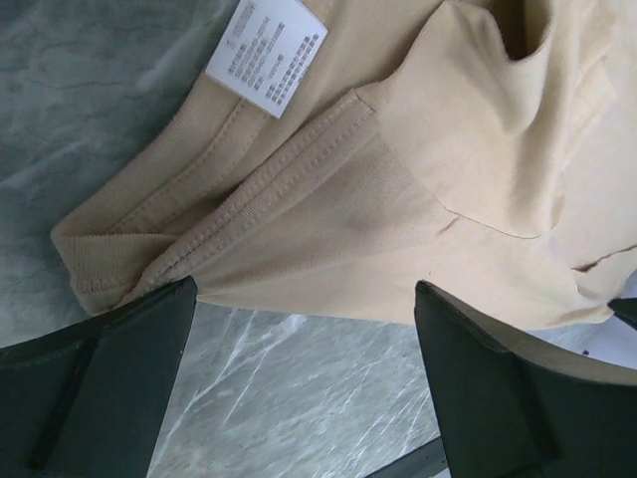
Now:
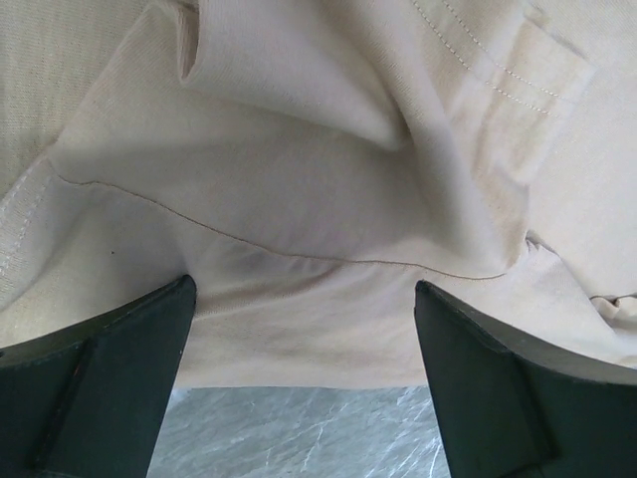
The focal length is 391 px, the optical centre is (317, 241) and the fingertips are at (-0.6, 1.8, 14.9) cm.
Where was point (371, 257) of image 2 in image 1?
[472, 215]
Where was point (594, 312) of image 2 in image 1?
[569, 277]
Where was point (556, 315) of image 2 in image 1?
[553, 272]
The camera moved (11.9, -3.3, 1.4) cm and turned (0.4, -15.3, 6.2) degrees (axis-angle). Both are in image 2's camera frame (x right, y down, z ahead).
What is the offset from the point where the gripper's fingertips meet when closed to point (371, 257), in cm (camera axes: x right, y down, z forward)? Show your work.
Match in image 1: (472, 215)
Lens distortion: small
Corrected for the turn = (472, 215) rotated by (-0.4, 15.3, -6.2) degrees = (606, 188)
Parallax in x = 606 - 371 = 235 px
Pixels from centre = 606 - 317 = 289 px
Depth = (focal length * move right - pixels from centre * move ahead) / parallax = (391 * 11.9 - 289 * 1.4) / 235 = (4652.9 - 404.6) / 235 = 4248.3 / 235 = 18.1 cm
Right of the camera = (x - centre x) * depth / focal length = (371 - 317) * 18.1 / 391 = 2.5 cm
Down from the camera = (y - centre y) * depth / focal length = (257 - 241) * 18.1 / 391 = 0.7 cm
Offset = (right, down, depth) - fingertips = (2.5, 0.7, 18.1) - (-0.6, 1.8, 14.9) = (3.1, -1.1, 3.2) cm
Would closing now pinch that exact spot? no
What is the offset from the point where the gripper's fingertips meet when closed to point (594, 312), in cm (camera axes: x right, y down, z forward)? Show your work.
Match in image 1: (569, 277)
Lens distortion: small
Corrected for the turn = (569, 277) rotated by (-0.4, 15.3, -6.2) degrees = (756, 248)
Parallax in x = 756 - 594 = 162 px
Pixels from centre = 756 - 317 = 439 px
Depth = (focal length * move right - pixels from centre * move ahead) / parallax = (391 * 11.9 - 439 * 1.4) / 162 = (4652.9 - 614.6) / 162 = 4038.3 / 162 = 24.9 cm
Right of the camera: about 17.9 cm
Down from the camera: about 4.6 cm
Offset = (right, down, depth) - fingertips = (17.9, 4.6, 24.9) - (-0.6, 1.8, 14.9) = (18.5, 2.8, 10.0) cm
Would closing now pinch that exact spot? no
